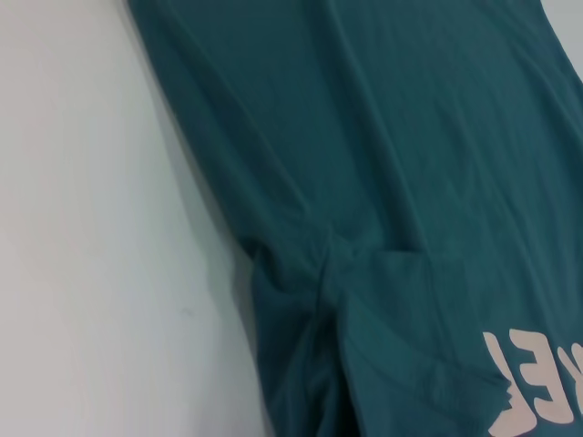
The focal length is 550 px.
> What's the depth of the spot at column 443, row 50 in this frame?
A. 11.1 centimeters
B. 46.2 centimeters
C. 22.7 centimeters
B.
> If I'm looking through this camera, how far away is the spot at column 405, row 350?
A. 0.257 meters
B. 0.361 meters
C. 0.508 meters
A.
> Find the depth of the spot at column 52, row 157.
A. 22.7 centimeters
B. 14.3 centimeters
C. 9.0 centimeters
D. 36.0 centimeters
A.
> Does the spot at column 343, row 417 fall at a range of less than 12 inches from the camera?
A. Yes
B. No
A.
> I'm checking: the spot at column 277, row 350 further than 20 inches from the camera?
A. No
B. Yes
A.
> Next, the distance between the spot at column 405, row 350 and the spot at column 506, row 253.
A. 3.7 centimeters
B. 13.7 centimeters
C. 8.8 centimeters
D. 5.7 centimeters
B.
